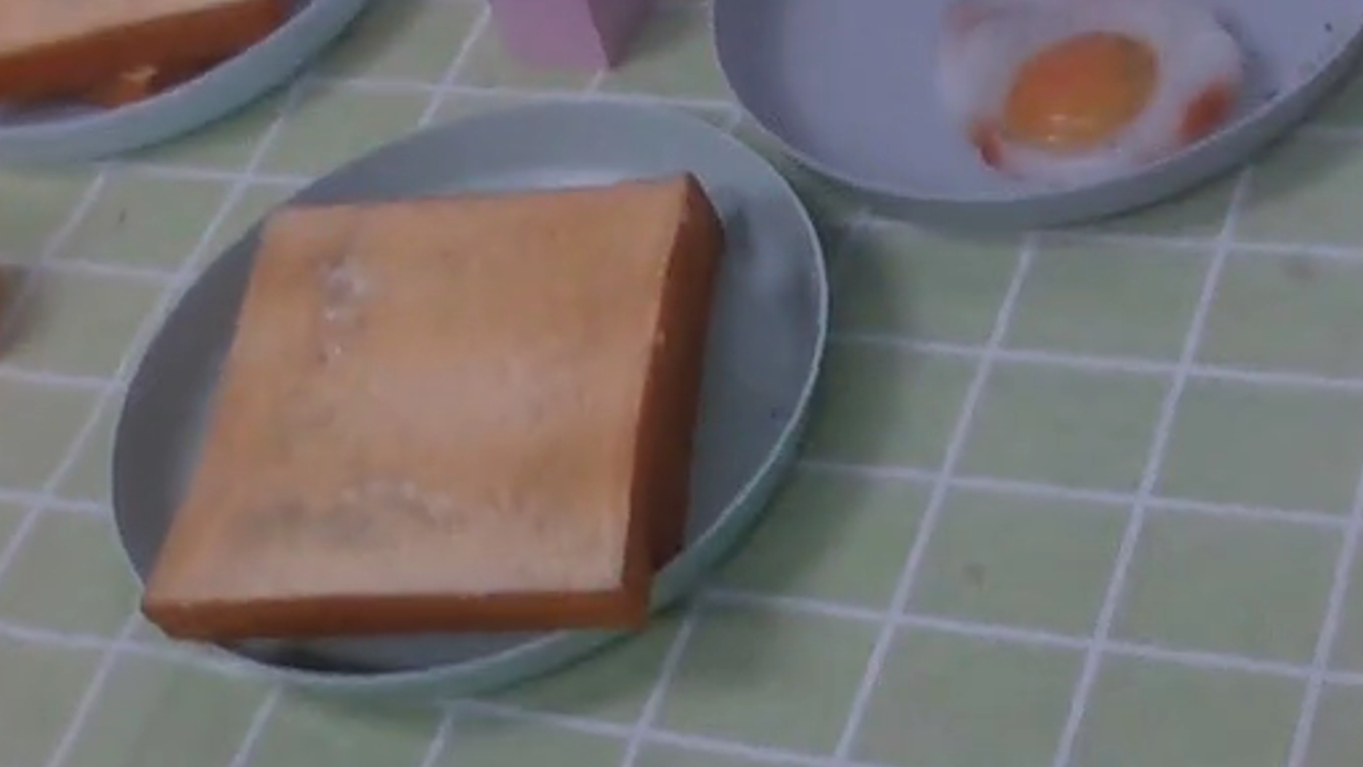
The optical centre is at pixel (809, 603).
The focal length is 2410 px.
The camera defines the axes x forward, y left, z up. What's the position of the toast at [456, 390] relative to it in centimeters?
(55.6, 8.1, 4.9)
